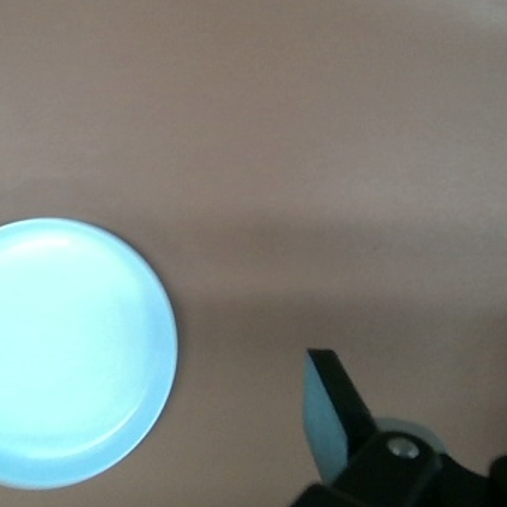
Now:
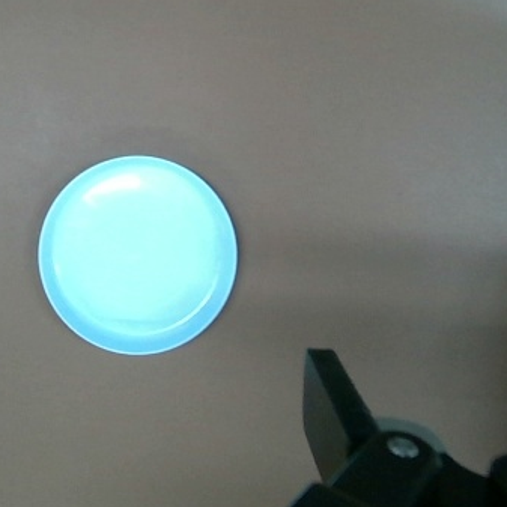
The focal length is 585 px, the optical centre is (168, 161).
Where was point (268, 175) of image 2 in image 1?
[211, 233]
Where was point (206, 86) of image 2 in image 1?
[128, 122]
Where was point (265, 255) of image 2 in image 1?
[212, 336]
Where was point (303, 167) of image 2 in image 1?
[254, 221]
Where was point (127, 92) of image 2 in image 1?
[24, 133]
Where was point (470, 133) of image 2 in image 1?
[454, 168]
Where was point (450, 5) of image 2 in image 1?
[422, 13]
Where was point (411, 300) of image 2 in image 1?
[395, 381]
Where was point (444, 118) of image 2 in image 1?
[423, 151]
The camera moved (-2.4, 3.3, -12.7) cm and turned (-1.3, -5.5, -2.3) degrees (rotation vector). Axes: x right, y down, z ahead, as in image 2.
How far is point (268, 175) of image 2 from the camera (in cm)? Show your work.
Same point in image 1: (211, 233)
Lens distortion: small
With the camera's turn undone = (211, 233) rotated by (1.3, 5.5, 2.3) degrees = (265, 223)
Shift in y = 223 - 175 = 48 px
Pixels from centre = 223 - 161 = 62 px
Depth = (focal length * move down - pixels from centre * move ahead) / shift = (585 * 3.3 - 62 * (-12.7)) / 48 = (1930.5 - (-787.4)) / 48 = 2717.9 / 48 = 56.6 cm
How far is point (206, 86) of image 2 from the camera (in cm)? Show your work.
Same point in image 1: (128, 122)
Lens distortion: small
With the camera's turn undone = (128, 122) rotated by (1.3, 5.5, 2.3) degrees = (186, 108)
Shift in y = 108 - 86 = 22 px
Pixels from centre = 108 - 161 = -53 px
Depth = (focal length * move down - pixels from centre * move ahead) / shift = (585 * 3.3 - (-53) * (-12.7)) / 22 = (1930.5 - 673.1) / 22 = 1257.4 / 22 = 57.2 cm
